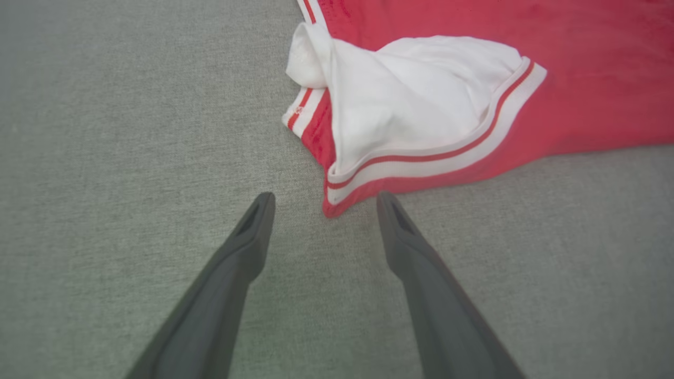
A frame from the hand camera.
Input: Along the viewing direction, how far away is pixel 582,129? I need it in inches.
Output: The depth is 5.9in.
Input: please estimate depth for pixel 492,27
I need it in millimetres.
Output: The camera is 197mm from pixel 492,27.
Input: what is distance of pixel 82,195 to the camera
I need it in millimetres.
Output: It's roughly 138mm from the lens.
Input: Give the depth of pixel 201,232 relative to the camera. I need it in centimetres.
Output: I'd estimate 13.2cm.
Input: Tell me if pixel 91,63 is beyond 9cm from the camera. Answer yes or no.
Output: yes
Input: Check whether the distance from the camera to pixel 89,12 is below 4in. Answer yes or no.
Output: no
